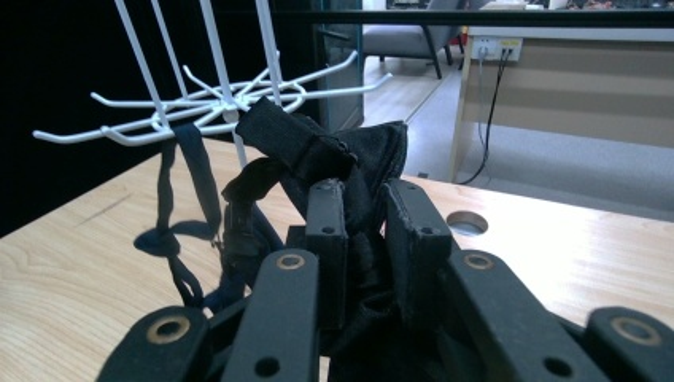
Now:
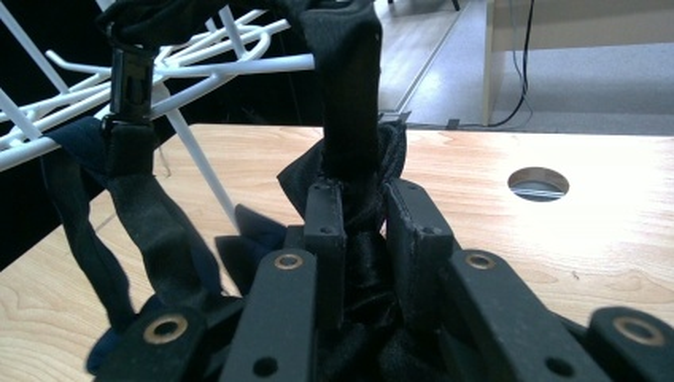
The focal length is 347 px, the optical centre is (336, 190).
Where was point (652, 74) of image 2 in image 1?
[590, 162]
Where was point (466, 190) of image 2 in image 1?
hidden
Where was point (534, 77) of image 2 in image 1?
[497, 148]
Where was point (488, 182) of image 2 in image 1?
hidden
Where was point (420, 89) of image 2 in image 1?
hidden
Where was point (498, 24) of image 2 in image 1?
[468, 99]
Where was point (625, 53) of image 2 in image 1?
[572, 141]
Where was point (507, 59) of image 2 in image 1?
[474, 129]
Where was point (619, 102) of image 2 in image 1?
[562, 182]
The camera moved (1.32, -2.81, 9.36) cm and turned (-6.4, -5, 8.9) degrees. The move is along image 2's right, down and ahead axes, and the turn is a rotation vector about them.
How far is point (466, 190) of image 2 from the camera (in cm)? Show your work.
Same point in image 1: hidden, so can't triangulate
Depth ≈ 33.2 cm
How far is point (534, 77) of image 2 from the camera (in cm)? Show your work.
Same point in image 1: (497, 148)
Lens distortion: small
With the camera's turn undone = (497, 148) rotated by (6.4, 5, -8.9) degrees = (528, 76)
Parallax in x = 528 - 534 = -6 px, too small to triangulate
Depth ≈ 166.8 cm
